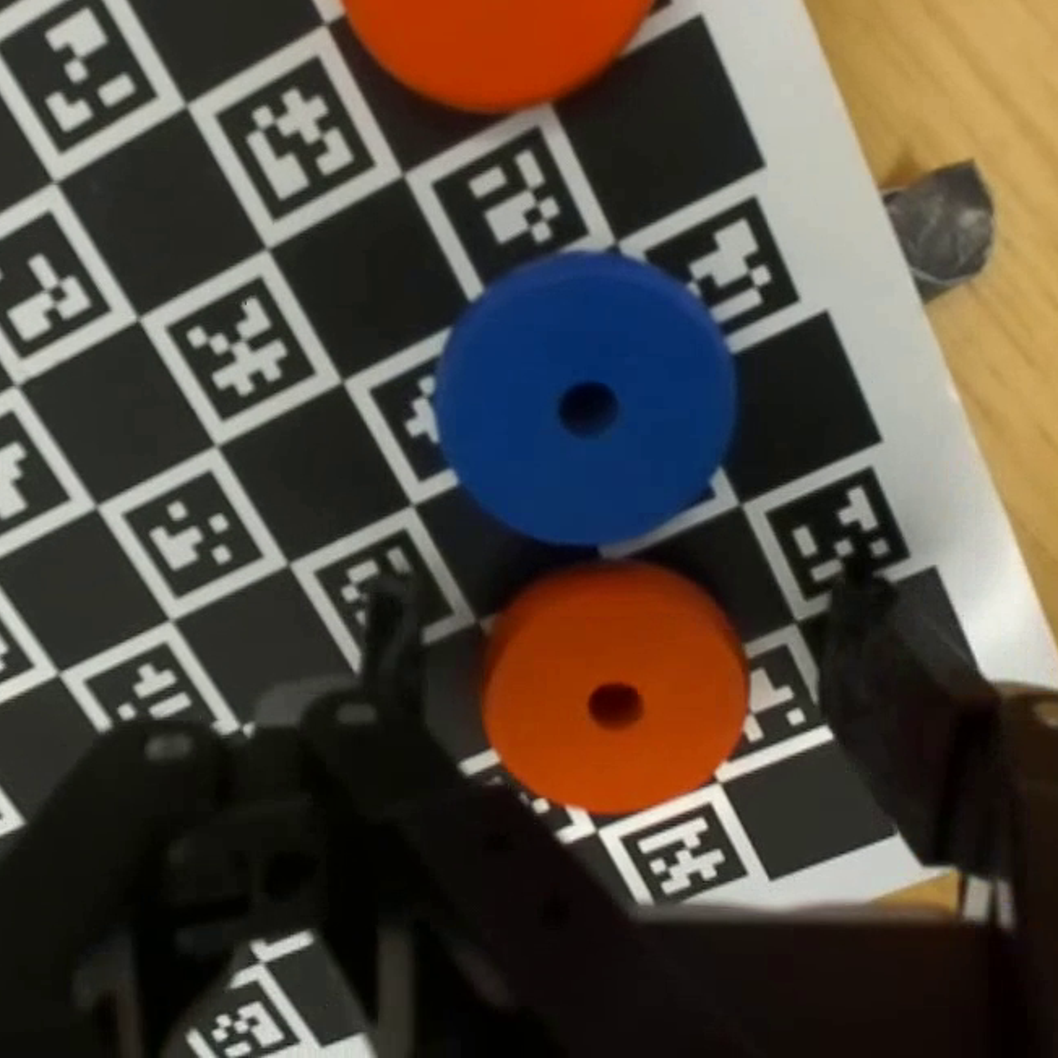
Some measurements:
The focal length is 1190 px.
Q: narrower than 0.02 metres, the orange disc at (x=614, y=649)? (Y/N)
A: N
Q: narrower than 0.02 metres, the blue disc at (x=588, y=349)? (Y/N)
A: N
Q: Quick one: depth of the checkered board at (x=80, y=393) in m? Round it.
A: 0.16
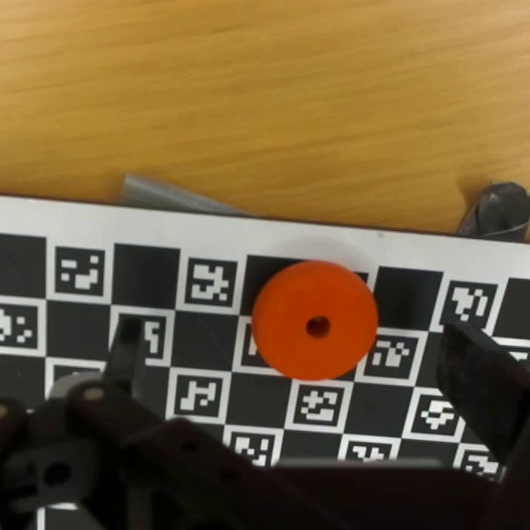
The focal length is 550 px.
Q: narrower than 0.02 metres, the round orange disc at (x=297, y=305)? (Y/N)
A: N
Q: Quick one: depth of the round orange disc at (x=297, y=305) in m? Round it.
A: 0.16
